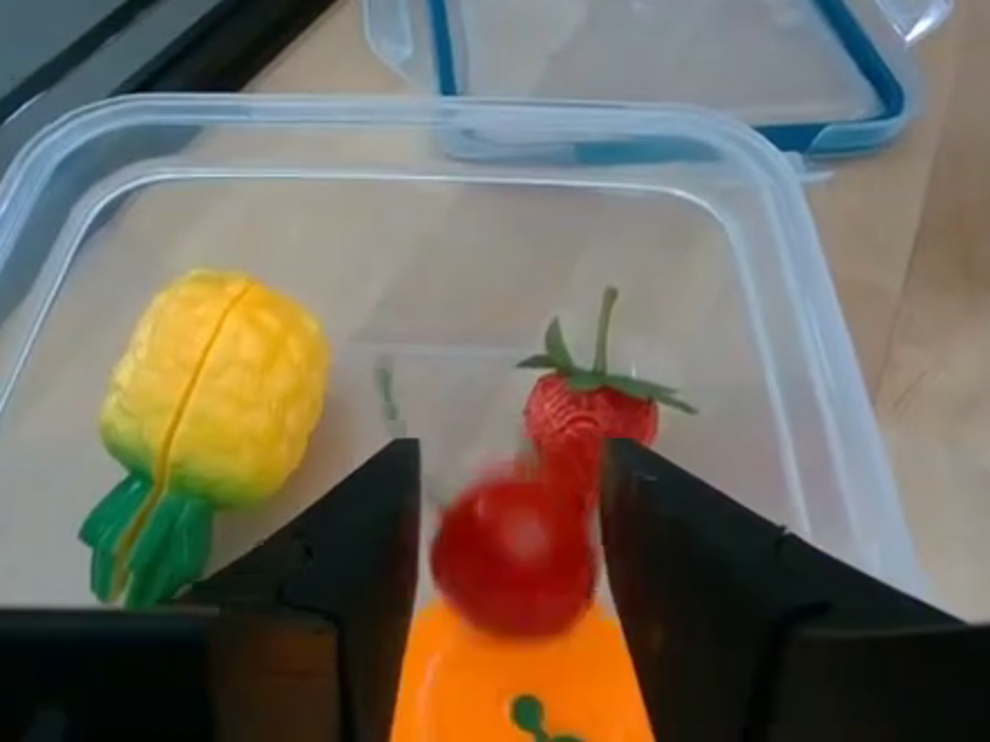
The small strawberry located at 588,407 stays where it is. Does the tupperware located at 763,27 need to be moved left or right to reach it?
left
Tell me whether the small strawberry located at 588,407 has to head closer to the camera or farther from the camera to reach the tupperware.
farther
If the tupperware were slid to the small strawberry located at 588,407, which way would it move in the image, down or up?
down
